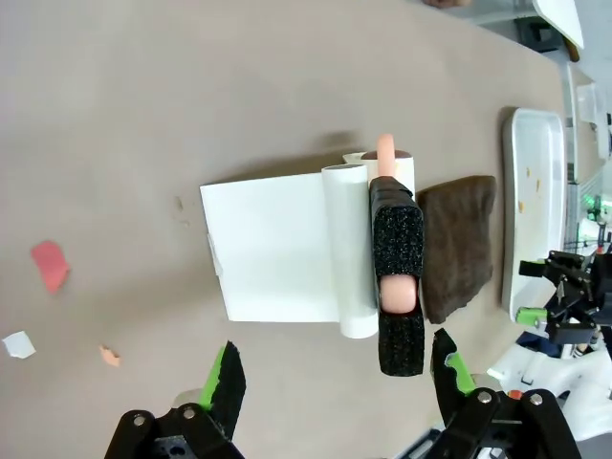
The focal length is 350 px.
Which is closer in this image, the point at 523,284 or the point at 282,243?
the point at 282,243

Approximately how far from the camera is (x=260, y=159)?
0.813ft

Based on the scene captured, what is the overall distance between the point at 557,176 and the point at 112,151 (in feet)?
2.62

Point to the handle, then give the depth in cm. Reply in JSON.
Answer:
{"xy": [397, 277], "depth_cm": 13.8}

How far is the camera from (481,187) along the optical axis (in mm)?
410

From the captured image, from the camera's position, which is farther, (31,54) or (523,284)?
(523,284)

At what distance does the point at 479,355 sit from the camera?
20.60 inches

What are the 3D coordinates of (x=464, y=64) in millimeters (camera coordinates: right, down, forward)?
(203, -218, 376)

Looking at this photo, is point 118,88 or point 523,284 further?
point 523,284

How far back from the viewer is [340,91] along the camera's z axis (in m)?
0.28

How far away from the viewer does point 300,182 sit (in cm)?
20.5

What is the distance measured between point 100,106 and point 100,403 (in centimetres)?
20.6

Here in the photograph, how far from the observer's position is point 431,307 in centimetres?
38.7

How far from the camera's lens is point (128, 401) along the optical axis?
216mm

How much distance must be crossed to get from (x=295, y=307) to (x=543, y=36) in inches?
154.94

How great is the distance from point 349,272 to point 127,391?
183 mm

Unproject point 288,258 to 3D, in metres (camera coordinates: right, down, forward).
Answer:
(-0.011, 0.015, 0.222)

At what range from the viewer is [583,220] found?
150.4 cm
